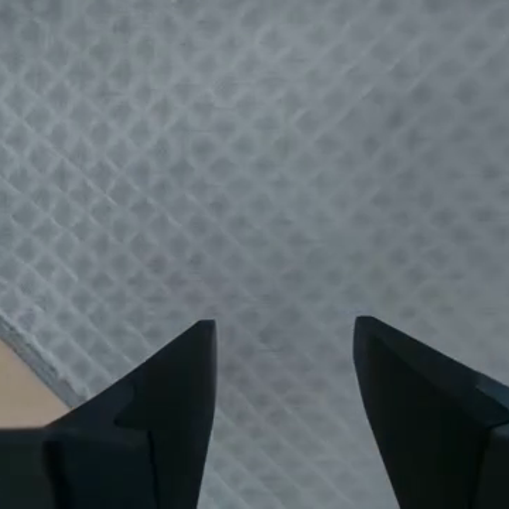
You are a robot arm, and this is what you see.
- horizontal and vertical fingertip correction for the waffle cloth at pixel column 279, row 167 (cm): 0 to the left and 4 up
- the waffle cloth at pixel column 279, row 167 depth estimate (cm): 12
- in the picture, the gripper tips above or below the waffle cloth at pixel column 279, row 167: below
